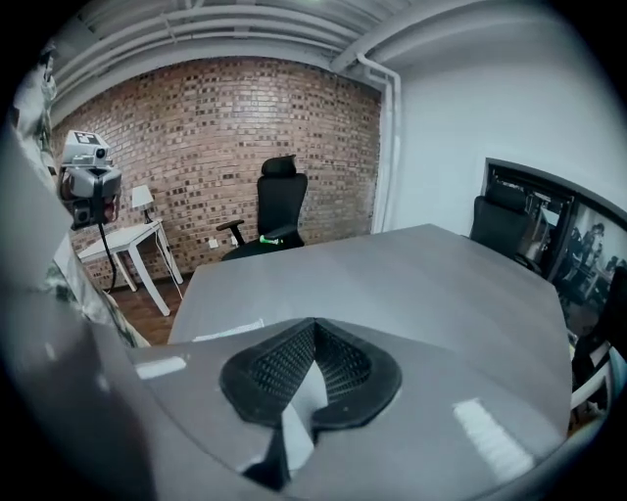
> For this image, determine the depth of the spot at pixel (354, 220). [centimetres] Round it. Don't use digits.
Two hundred eight centimetres
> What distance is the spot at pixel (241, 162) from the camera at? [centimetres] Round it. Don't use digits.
One hundred twenty-three centimetres
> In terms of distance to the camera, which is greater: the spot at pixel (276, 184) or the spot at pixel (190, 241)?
The spot at pixel (190, 241)
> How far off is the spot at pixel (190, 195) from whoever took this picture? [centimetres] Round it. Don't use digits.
One hundred thirteen centimetres
